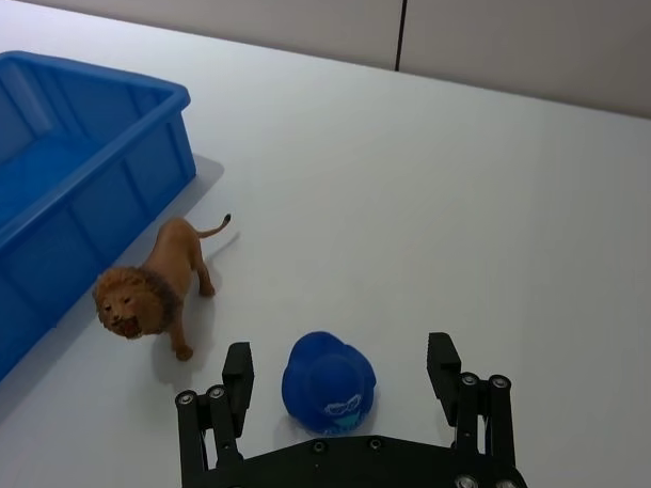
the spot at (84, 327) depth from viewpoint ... 250 mm
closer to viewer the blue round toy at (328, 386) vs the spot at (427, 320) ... The blue round toy at (328, 386)
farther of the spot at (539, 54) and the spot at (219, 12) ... The spot at (219, 12)
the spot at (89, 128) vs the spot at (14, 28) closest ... The spot at (89, 128)
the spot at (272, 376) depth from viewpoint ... 230 mm
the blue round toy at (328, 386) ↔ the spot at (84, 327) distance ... 158 mm
